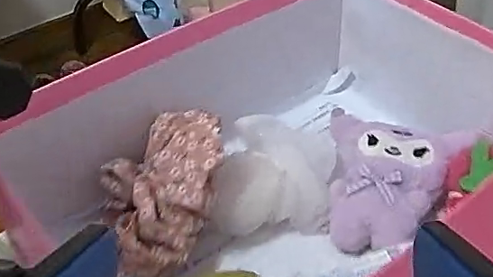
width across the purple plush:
6cm
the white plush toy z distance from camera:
39cm
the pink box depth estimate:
44cm
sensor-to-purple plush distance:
39cm
